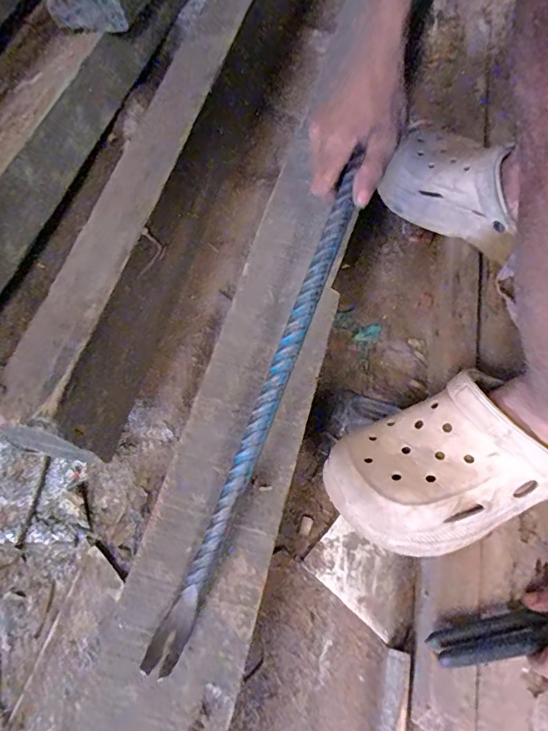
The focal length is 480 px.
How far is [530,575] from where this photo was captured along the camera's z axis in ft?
1.394

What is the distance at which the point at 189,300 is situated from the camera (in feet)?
2.000

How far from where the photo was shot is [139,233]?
1.594ft

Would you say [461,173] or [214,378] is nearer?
[214,378]

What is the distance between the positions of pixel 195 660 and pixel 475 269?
0.505m

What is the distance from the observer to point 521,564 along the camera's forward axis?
16.90 inches

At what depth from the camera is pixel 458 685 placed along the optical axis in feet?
1.241

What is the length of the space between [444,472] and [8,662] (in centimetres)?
42.4

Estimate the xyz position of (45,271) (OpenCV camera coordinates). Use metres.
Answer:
(-0.309, -0.127, 0.645)

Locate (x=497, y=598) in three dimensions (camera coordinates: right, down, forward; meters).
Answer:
(0.193, 0.201, 0.412)

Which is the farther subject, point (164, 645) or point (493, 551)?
point (493, 551)

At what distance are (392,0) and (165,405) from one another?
43.5 cm

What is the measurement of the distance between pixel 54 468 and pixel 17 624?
14.9cm

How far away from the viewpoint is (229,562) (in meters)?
0.410

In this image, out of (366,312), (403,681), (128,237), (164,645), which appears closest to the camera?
(164,645)

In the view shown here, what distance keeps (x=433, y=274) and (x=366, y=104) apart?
317mm

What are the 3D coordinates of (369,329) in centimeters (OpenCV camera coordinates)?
(12.3, -4.7, 61.4)

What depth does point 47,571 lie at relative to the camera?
468 millimetres

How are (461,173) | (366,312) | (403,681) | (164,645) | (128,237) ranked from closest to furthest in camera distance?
(164,645) → (403,681) → (128,237) → (461,173) → (366,312)

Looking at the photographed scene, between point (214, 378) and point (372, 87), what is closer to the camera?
point (372, 87)

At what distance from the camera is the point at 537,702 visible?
386 mm

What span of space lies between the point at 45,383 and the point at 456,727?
0.432 m

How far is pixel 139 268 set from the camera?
49.0 cm
